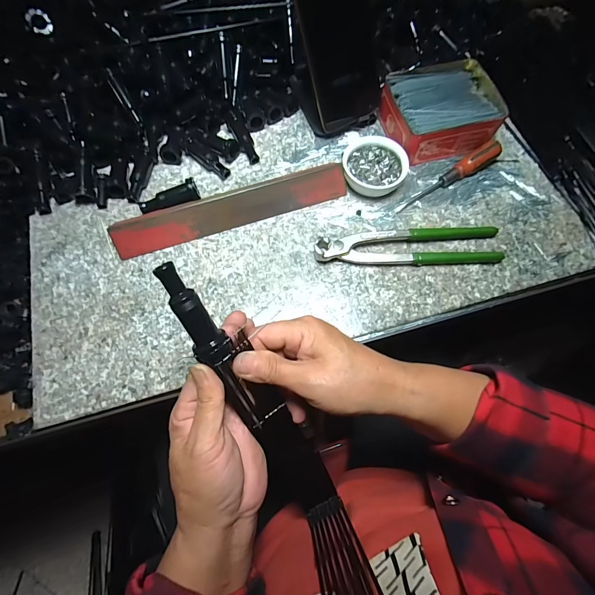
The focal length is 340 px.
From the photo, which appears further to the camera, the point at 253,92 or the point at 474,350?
the point at 474,350

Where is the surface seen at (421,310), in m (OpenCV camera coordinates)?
(0.128, 0.013, 0.349)

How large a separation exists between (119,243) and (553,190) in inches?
19.74

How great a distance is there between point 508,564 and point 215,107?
0.492m

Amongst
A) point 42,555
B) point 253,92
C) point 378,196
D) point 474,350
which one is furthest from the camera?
point 42,555

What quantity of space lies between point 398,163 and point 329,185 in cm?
8.7

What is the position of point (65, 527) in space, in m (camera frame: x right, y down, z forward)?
(-0.671, 0.665, 0.976)

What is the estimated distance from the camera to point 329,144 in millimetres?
425

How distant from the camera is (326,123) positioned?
40.4cm

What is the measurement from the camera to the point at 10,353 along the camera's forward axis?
1.122ft

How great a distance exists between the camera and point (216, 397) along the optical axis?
0.228 meters

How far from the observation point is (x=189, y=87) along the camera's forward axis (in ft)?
1.308

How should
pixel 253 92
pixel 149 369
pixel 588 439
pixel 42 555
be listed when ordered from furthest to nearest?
pixel 42 555, pixel 253 92, pixel 149 369, pixel 588 439

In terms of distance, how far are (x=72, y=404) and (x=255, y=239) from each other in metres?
0.239

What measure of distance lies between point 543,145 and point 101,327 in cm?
54.6

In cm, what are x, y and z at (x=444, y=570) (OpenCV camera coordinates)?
(8.8, 16.4, 20.3)

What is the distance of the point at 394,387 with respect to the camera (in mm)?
232

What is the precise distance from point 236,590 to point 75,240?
36.5 cm

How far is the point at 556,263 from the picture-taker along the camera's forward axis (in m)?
0.369

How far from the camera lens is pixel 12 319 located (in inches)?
13.70

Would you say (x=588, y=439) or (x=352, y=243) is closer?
(x=588, y=439)

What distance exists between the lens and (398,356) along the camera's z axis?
38.04 inches

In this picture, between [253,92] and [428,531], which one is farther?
[253,92]
